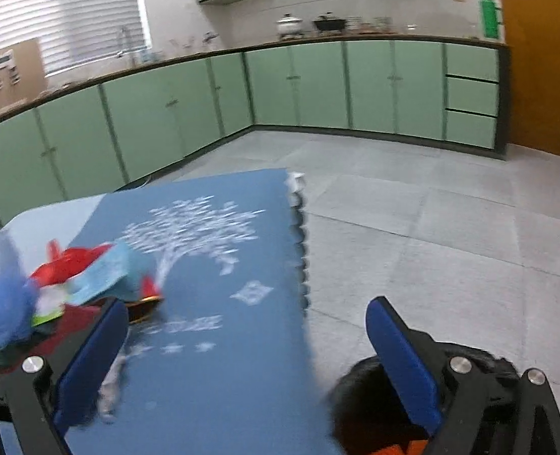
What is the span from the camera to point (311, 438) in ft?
0.51

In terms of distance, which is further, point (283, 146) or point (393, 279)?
point (283, 146)

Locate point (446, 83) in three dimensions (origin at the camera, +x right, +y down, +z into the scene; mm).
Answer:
(1104, -907, 1638)

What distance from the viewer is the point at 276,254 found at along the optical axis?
0.31m

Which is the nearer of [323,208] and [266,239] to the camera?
[266,239]

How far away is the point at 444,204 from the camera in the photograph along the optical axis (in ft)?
4.24

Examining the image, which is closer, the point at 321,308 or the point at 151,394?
the point at 151,394

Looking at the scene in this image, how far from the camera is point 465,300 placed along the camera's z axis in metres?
0.82

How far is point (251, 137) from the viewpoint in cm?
252.3

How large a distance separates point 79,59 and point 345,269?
2257mm

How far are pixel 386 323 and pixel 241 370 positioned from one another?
137mm

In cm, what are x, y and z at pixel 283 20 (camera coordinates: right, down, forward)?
(6.9, -173.4, 218.8)

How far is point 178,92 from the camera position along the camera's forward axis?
1931mm

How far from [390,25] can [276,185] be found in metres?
2.04

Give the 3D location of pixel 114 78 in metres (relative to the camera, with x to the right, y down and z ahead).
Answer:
(-0.979, -0.901, 1.513)

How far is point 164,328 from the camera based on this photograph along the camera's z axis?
0.24 metres

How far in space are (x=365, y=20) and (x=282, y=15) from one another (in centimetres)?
100.6

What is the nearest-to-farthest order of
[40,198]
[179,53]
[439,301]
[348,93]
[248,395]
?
1. [248,395]
2. [439,301]
3. [40,198]
4. [348,93]
5. [179,53]

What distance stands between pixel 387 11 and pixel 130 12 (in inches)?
83.47

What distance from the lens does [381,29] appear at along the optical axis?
5.813 ft

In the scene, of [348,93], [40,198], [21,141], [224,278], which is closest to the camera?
[224,278]

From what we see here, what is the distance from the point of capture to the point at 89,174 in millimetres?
1554

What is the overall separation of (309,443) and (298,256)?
0.653 feet
